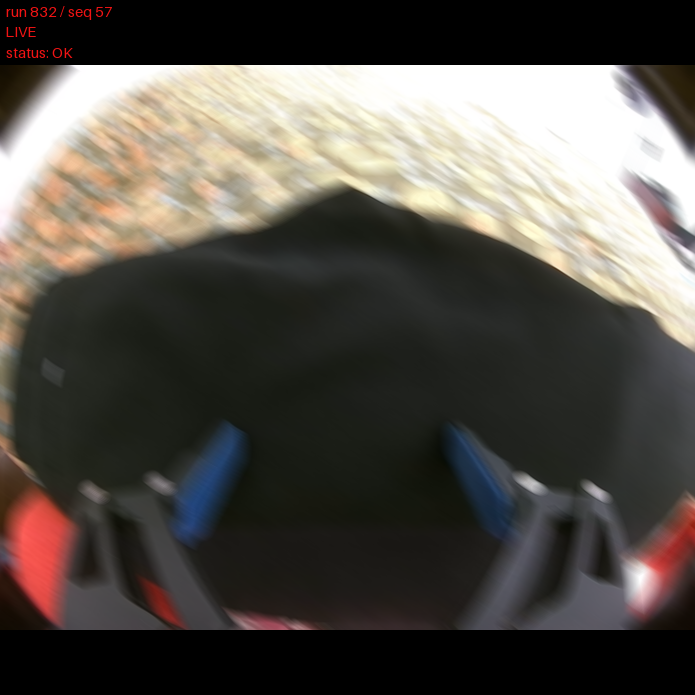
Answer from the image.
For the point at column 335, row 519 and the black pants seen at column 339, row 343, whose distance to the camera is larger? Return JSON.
{"estimate": "black pants seen at column 339, row 343"}
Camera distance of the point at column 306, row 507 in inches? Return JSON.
{"estimate_in": 3.6}
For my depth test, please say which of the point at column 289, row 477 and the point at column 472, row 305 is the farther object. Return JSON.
{"estimate": "point at column 472, row 305"}
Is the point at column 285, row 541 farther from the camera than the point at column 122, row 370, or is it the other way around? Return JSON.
{"estimate": "point at column 122, row 370"}
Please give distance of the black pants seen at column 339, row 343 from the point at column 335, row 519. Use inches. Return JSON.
{"estimate_in": 2.9}
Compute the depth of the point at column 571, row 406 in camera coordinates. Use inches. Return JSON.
{"estimate_in": 3.9}
